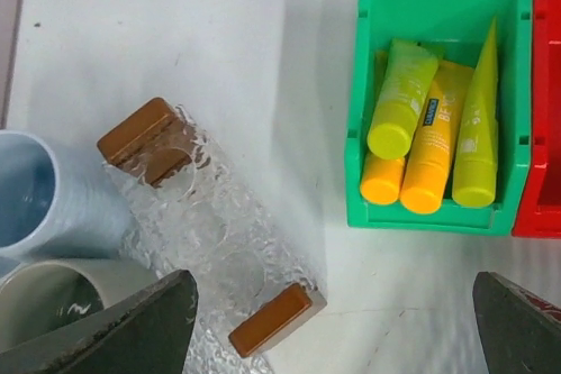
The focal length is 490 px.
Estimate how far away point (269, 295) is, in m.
0.393
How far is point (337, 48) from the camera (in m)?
0.425
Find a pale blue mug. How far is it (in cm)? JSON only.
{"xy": [35, 204], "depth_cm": 41.6}
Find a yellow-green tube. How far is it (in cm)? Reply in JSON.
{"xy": [476, 160], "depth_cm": 32.6}
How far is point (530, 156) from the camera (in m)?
0.314
